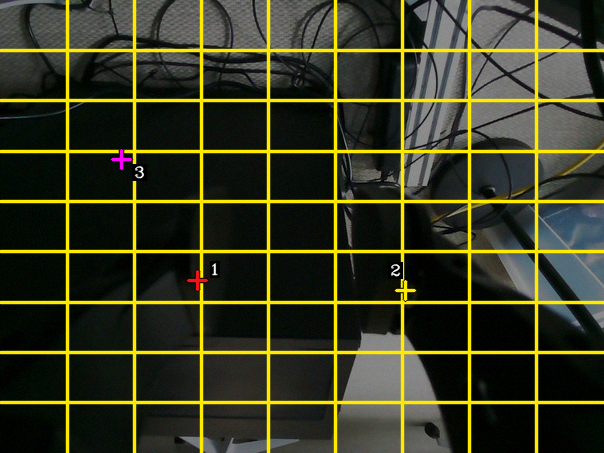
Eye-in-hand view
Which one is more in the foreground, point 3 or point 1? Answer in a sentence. That's point 1.
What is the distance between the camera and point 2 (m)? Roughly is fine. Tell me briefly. 0.09m, roughly.
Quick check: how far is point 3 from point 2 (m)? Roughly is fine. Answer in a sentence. They're about 0.42m apart.
